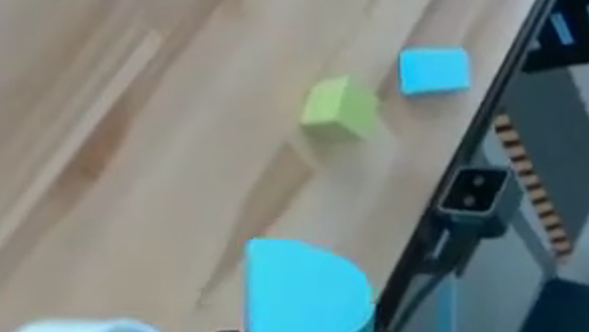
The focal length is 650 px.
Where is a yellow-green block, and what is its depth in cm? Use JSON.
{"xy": [342, 107], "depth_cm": 38.4}
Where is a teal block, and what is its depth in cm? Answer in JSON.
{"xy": [310, 310], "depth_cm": 9.7}
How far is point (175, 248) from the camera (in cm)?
35.3
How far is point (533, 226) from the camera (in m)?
2.268
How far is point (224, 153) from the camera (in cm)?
37.0
